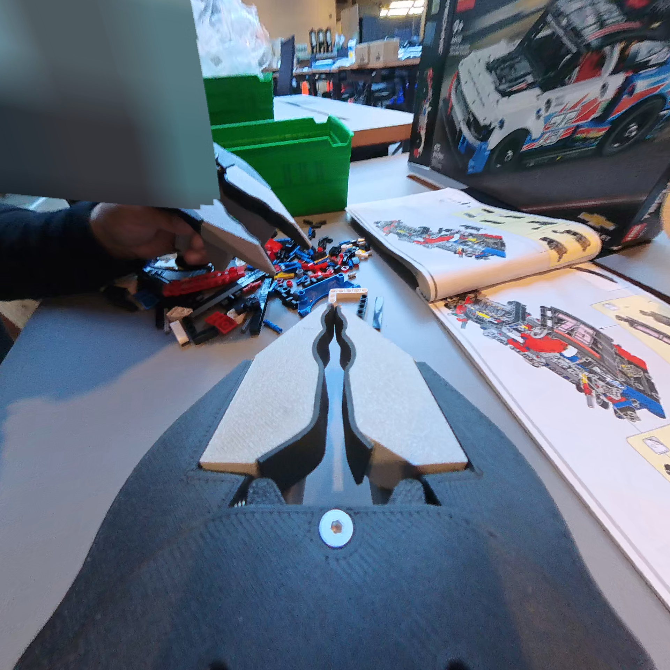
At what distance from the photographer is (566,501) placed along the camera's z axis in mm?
152

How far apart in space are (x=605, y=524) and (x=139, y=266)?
1.475ft

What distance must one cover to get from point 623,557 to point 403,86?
3.840 metres

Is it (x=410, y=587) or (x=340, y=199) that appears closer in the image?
(x=410, y=587)

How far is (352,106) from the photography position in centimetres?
97.6

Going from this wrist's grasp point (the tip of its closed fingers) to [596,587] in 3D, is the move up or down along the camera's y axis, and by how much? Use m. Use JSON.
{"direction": "down", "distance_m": 0.055}

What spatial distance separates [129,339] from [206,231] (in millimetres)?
140

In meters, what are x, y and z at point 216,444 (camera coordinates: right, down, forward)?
(-0.029, 0.027, 0.068)

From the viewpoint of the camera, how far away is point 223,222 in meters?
0.221

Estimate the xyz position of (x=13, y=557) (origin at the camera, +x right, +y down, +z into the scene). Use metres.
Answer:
(-0.174, 0.120, 0.152)

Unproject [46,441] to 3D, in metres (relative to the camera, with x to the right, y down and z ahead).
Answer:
(-0.205, 0.076, 0.199)

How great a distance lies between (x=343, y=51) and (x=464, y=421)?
527.1cm

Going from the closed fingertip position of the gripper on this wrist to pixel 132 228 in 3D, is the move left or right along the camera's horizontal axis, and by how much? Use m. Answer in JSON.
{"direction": "left", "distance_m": 0.187}

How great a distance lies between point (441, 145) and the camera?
527mm

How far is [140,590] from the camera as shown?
43 mm

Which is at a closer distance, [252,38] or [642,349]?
[642,349]

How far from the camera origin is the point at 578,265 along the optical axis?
29.9 cm

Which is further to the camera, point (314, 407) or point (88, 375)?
point (88, 375)

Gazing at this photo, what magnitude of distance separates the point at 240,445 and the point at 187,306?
0.272 metres

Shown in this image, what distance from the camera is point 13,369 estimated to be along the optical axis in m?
0.253

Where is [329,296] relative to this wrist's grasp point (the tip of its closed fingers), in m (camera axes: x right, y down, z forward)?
(-0.005, -0.025, 0.132)

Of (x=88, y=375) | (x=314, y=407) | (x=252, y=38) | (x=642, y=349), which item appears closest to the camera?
(x=314, y=407)

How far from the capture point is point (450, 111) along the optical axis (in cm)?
48.8

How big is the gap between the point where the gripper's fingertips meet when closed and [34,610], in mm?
207

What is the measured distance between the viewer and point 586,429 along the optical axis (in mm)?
176

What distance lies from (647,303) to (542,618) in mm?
333

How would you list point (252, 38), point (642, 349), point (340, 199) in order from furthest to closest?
point (252, 38)
point (340, 199)
point (642, 349)
